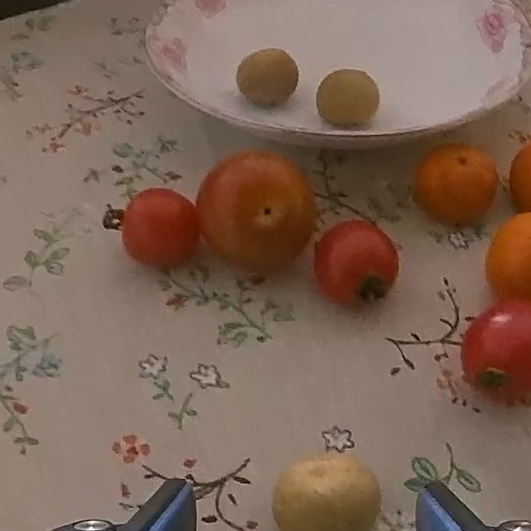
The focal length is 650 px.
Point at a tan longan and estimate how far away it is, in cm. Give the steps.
Position in the image: (324, 503)
Endpoints: (276, 522), (378, 485)
Apparent size = sqrt((378 - 276)^2 + (522 - 485)^2) = 109 px
Actual size: about 2.9 cm
Distance = focal length * actual size / apparent size = 650 * 2.9 / 109 = 17.3 cm
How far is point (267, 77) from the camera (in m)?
0.268
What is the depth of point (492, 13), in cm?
29.4
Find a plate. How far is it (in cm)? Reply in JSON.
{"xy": [452, 20], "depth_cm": 31.1}
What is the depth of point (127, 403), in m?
0.205
